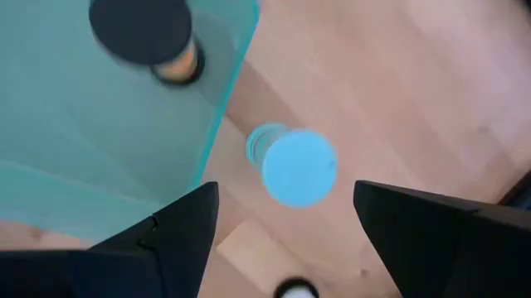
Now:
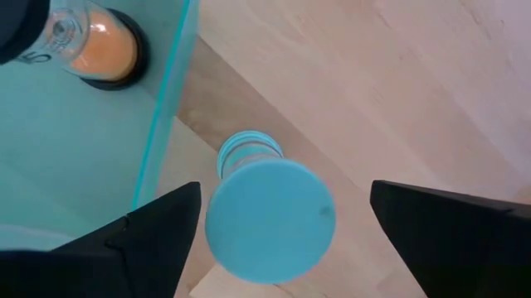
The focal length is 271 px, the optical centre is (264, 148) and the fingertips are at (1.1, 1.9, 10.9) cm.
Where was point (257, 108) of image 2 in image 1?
[278, 107]
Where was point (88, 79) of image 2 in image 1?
[161, 79]
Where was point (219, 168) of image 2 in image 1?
[249, 150]
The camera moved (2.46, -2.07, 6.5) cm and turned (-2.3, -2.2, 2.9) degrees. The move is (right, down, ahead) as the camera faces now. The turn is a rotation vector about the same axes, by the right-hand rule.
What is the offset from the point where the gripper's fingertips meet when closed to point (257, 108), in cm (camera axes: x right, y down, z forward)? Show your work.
Match in image 1: (278, 107)
Lens distortion: small
Corrected for the turn = (278, 107) rotated by (2.3, 2.2, -2.9) degrees = (286, 95)
Disparity in x = 286 - 257 = 29 px
Pixels from centre = 286 - 264 = 22 px
Depth = (focal length * move right - pixels from centre * move ahead) / disparity = (271 * 2.46 - 22 * 6.5) / 29 = (666.66 - 143) / 29 = 523.66 / 29 = 18.1 cm
Right of the camera = (x - centre x) * depth / focal length = (257 - 264) * 18.1 / 271 = -0.5 cm
Down from the camera = (y - centre y) * depth / focal length = (108 - 148) * 18.1 / 271 = -2.7 cm
Offset = (right, down, depth) - fingertips = (-0.5, -2.7, 18.1) - (1.1, 1.9, 10.9) = (-1.6, -4.6, 7.2) cm
Would the fingertips close on that exact spot? no
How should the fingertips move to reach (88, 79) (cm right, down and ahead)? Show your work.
Match in image 1: (161, 79)
Lens distortion: small
Corrected for the turn = (161, 79) rotated by (2.3, 2.2, -2.9) degrees = (168, 73)
Disparity in x = 168 - 88 = 80 px
Pixels from centre = 168 - 264 = -96 px
Depth = (focal length * move right - pixels from centre * move ahead) / disparity = (271 * 2.46 - (-96) * 6.5) / 80 = (666.66 - (-624)) / 80 = 1290.66 / 80 = 16.1 cm
Right of the camera = (x - centre x) * depth / focal length = (88 - 264) * 16.1 / 271 = -10.5 cm
Down from the camera = (y - centre y) * depth / focal length = (79 - 148) * 16.1 / 271 = -4.1 cm
Offset = (right, down, depth) - fingertips = (-10.5, -4.1, 16.1) - (1.1, 1.9, 10.9) = (-11.6, -6.0, 5.2) cm
Would the fingertips close on that exact spot? no
